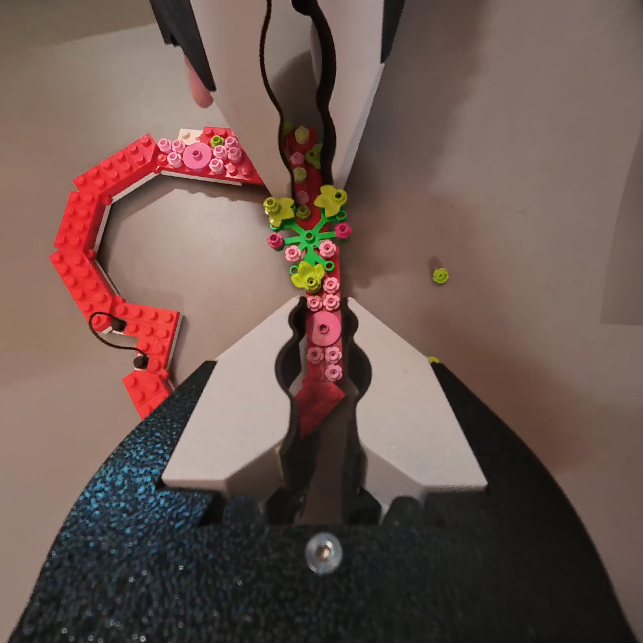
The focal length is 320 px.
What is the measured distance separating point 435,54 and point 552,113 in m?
0.08

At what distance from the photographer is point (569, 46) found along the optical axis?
0.648 feet

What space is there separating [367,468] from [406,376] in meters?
0.03

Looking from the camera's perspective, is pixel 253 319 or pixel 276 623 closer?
pixel 276 623

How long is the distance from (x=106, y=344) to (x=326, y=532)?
6.28 inches

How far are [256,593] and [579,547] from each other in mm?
54

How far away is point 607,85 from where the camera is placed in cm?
19.0

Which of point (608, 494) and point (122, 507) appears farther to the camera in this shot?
point (608, 494)

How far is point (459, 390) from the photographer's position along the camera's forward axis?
0.09 meters

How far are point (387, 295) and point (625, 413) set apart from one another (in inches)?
4.83

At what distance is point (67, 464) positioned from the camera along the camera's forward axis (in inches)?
5.90

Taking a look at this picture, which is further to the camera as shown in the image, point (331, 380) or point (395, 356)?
point (331, 380)

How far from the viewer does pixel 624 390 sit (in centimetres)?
14.9

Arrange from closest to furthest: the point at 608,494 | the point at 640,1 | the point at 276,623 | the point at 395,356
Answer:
the point at 276,623
the point at 395,356
the point at 608,494
the point at 640,1

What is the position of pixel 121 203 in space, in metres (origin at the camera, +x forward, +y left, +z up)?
(0.183, 0.114, 0.066)

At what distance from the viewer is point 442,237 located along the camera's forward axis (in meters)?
0.17

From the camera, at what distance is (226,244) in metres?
0.17

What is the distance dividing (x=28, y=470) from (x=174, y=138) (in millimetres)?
193

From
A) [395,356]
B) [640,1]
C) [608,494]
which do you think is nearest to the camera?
[395,356]

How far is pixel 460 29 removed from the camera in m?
0.20

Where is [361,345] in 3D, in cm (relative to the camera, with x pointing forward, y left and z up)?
(10.2, -1.3, -0.8)

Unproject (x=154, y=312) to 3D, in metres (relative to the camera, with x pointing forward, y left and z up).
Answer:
(0.157, 0.082, 0.004)

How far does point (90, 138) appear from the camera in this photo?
194mm
